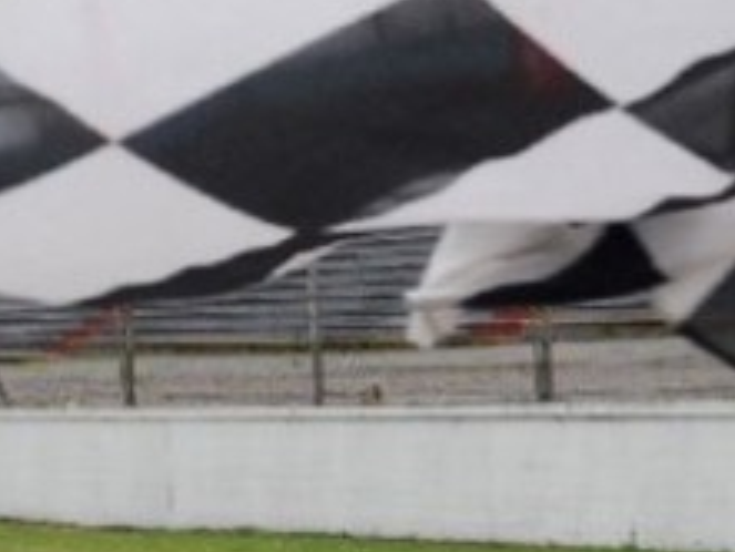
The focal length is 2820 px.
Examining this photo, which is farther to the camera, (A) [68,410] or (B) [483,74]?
(A) [68,410]

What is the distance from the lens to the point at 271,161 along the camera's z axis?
3137 millimetres

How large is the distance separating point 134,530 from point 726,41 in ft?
79.8

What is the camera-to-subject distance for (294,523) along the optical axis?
25846 millimetres

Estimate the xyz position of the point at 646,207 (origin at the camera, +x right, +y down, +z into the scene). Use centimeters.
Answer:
(31, -8, 320)

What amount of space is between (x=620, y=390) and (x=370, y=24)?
20214 mm

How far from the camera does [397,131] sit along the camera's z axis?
10.3 feet

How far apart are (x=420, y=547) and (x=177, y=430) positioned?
12.4 feet

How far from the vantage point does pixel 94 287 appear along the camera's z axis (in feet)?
10.4

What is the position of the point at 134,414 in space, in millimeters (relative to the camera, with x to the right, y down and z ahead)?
(-2264, 1344, 27393)

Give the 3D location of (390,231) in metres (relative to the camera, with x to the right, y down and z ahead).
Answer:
(0.03, -0.05, 3.26)

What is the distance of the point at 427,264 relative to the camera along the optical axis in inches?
133

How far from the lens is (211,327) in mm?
26688

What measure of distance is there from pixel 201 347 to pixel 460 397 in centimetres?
309

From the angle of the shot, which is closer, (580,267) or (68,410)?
(580,267)

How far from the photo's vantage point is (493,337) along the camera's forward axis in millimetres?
21663

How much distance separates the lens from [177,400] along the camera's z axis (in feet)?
90.3

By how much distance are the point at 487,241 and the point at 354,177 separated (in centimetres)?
21

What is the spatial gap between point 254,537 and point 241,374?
1.70 m

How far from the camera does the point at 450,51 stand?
310 centimetres

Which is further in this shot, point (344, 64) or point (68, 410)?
point (68, 410)
